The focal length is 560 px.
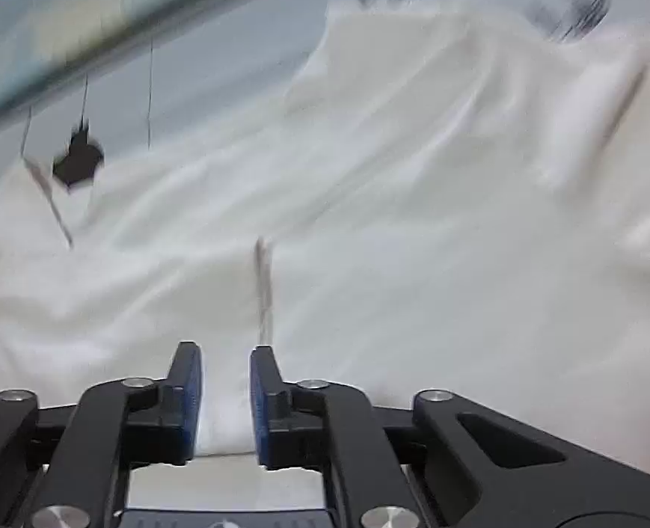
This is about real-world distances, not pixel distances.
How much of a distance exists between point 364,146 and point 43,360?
223mm

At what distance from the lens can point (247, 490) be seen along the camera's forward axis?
241 millimetres

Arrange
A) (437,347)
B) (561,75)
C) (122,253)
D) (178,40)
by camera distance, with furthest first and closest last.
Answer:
(178,40) > (122,253) > (561,75) > (437,347)

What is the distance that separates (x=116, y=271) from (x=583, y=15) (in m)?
0.33

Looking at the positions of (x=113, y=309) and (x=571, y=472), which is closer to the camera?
(x=571, y=472)

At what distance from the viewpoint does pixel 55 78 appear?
45.1 centimetres

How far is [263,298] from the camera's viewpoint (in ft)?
0.94

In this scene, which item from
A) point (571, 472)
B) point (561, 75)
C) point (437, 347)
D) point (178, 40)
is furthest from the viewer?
point (178, 40)

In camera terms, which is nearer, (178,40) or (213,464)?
(213,464)

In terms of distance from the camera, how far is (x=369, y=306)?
260mm

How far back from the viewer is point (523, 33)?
29.8 centimetres

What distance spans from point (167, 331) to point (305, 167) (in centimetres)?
11.9

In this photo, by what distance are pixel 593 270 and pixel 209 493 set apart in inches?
7.93

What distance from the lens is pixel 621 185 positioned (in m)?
0.25

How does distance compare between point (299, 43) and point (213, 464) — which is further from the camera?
point (299, 43)

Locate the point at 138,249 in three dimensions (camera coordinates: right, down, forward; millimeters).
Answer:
(-114, -8, 331)

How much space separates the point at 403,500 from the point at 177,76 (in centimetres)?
38.3

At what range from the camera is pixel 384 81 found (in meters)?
0.31

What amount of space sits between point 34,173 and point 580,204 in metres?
0.37

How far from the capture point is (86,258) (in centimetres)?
34.0

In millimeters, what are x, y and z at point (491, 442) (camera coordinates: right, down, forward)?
(27, 28, 83)

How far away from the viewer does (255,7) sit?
390mm

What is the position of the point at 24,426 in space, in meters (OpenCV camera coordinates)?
(-0.046, 0.026, 0.076)
